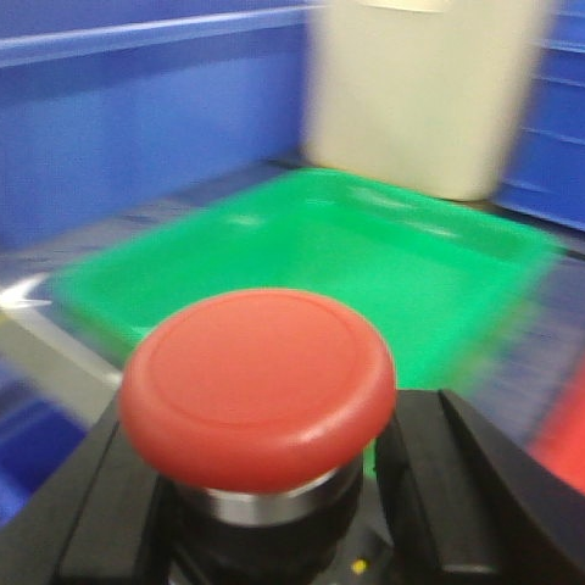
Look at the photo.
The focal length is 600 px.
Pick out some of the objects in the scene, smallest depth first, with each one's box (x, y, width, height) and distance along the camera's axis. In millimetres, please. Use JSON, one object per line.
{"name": "green plastic tray", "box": [55, 169, 502, 221], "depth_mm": 498}
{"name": "beige plastic container", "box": [305, 0, 248, 201], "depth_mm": 593}

